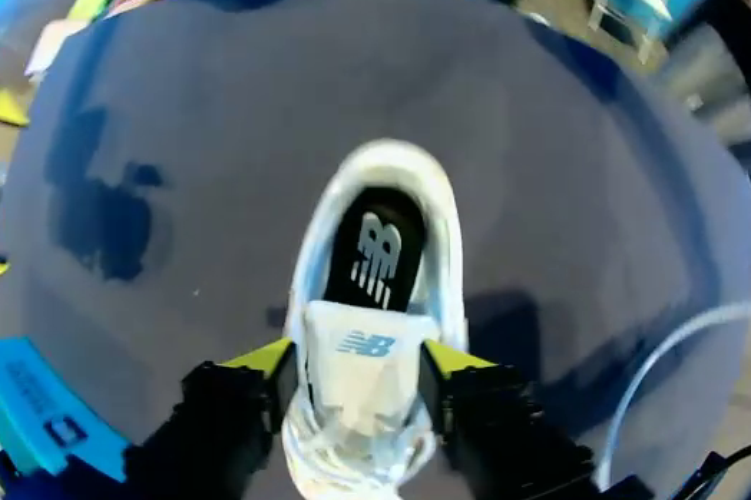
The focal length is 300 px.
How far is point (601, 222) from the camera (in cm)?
22.8
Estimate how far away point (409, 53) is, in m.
0.265
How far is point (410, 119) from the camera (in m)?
0.255
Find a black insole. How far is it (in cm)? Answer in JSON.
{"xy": [379, 244], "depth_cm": 15.7}
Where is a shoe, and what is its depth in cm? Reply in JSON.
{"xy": [379, 272], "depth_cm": 15.9}
